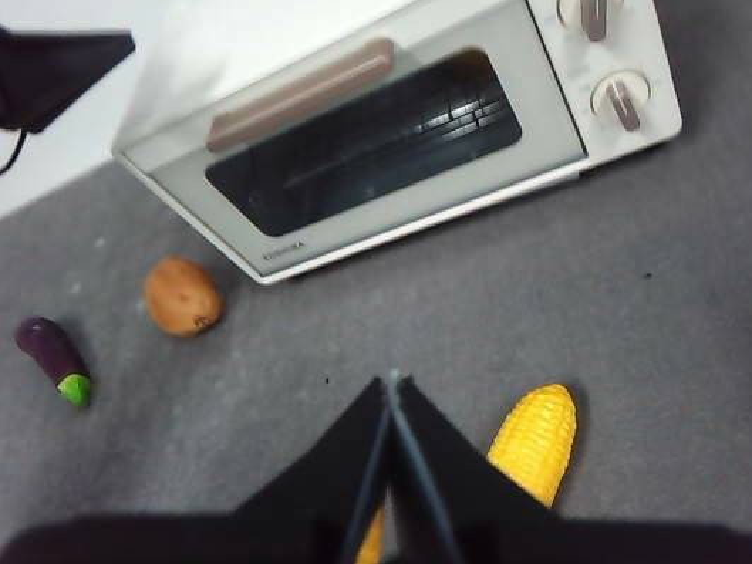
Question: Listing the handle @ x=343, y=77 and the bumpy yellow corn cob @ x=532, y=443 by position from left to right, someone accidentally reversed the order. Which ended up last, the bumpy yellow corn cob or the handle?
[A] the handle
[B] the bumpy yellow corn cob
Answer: [A] the handle

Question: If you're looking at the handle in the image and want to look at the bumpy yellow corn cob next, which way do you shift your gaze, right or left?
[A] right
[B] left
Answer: [A] right

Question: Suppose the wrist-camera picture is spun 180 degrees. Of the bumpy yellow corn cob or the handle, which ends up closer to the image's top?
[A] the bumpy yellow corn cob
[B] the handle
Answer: [A] the bumpy yellow corn cob

